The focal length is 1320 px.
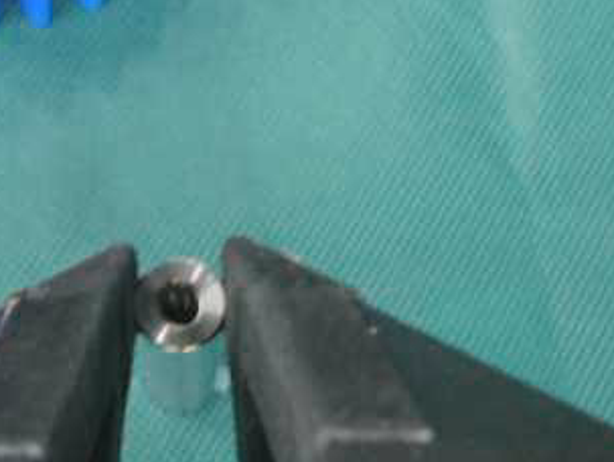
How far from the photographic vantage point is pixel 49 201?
0.201 meters

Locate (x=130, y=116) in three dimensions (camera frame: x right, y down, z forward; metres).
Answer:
(-0.028, -0.018, 0.207)

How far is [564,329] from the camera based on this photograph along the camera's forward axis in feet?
0.675

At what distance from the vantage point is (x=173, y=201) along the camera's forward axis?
20.4cm

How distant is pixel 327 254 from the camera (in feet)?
0.670

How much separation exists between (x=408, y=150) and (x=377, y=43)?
19mm

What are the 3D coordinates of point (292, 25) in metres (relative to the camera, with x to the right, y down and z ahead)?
(-0.002, -0.034, 0.216)

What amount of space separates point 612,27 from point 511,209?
0.124 ft

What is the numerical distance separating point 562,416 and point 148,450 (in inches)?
4.15

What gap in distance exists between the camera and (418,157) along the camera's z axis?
0.212 m

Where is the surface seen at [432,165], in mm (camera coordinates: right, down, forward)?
(20, -10, 211)

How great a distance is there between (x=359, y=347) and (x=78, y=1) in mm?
119

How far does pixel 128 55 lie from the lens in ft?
0.690

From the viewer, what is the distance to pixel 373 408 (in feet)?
0.317

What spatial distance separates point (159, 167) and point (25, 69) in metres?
0.027

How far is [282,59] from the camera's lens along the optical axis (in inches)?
8.42

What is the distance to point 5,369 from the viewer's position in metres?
0.104

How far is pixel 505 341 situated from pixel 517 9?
0.057 meters
